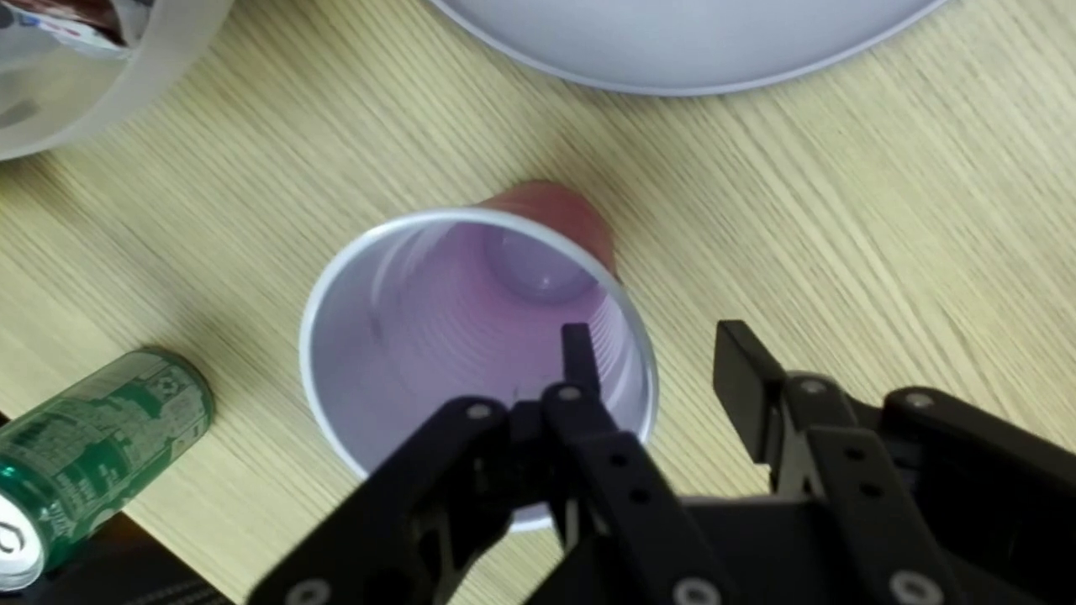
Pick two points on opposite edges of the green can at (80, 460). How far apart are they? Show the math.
Actual size ~ 5.3 cm
Endpoints: (34, 409), (122, 506)
Size in pixels = sqrt((122 - 34)**2 + (506 - 409)**2) = 131 px
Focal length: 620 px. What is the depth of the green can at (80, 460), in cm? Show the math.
Distance from the camera = focal length * actual size / size in pixels = 620 * 5.3 / 131 = 25.1 cm
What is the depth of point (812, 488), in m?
0.10
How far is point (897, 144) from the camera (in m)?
0.22
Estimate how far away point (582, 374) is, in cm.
13.8
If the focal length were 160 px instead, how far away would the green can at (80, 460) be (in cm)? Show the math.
Distance from the camera = focal length * actual size / size in pixels = 160 * 5.3 / 131 = 6.5 cm
